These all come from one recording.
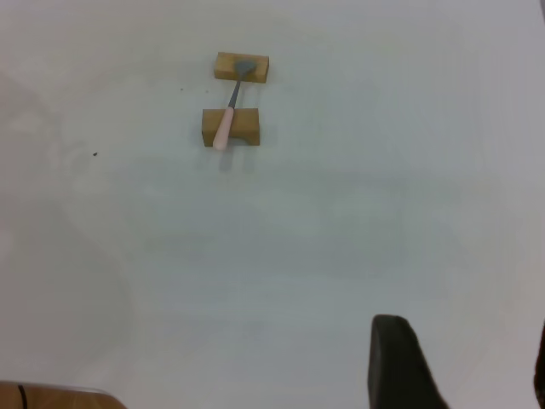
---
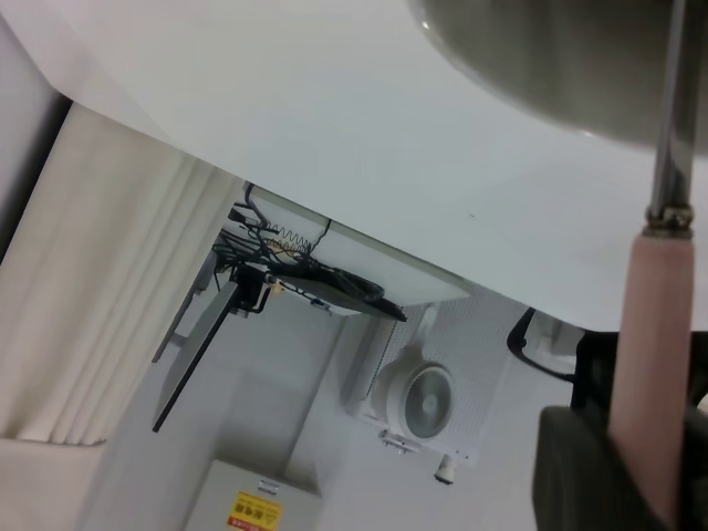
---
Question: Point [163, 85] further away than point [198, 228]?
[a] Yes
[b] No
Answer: [b]

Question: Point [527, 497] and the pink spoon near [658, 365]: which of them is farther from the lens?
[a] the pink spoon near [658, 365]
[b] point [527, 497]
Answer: [b]

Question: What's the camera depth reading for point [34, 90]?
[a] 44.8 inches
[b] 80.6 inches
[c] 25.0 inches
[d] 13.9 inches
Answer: [c]

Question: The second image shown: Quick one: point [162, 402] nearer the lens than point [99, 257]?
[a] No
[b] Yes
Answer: [a]

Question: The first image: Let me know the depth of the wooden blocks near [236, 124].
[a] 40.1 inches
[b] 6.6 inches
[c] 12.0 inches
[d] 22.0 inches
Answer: [d]

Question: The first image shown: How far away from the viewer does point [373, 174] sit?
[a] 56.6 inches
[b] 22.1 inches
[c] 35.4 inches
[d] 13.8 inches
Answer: [b]

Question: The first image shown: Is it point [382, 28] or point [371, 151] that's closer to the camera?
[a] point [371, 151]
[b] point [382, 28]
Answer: [a]

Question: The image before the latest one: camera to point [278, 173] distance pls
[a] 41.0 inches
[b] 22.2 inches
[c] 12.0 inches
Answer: [b]

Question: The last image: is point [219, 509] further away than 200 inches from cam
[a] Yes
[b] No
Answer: [b]

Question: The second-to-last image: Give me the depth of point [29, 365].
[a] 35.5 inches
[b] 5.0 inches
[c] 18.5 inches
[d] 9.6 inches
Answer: [c]

